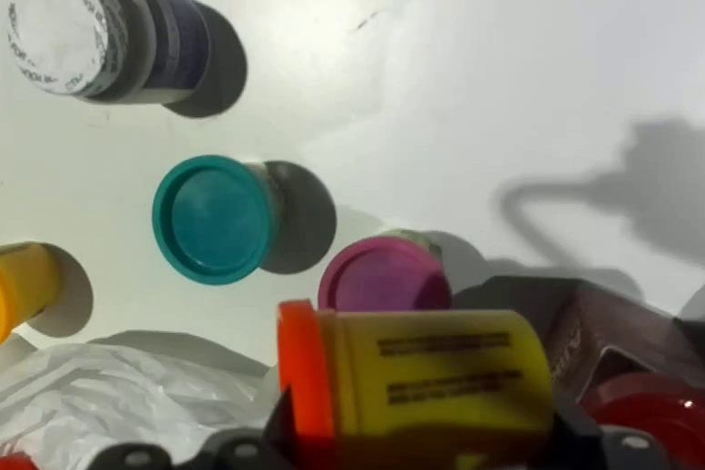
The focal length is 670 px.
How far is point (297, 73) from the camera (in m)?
0.289
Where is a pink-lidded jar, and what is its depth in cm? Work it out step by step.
Location: (384, 273)
Opposite edges: (323, 273), (444, 270)
Size in pixels = sqrt((444 - 323)^2 + (273 - 270)^2) = 121 px
Physical size: about 4.5 cm
Distance from the camera = focal length * physical size / size in pixels = 670 * 4.5 / 121 = 24.9 cm
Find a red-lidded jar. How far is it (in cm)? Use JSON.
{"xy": [660, 416], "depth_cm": 18.3}
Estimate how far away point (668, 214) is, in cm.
26.4
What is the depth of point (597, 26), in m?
0.252
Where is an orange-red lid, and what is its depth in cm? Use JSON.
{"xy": [308, 391], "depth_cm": 14.1}
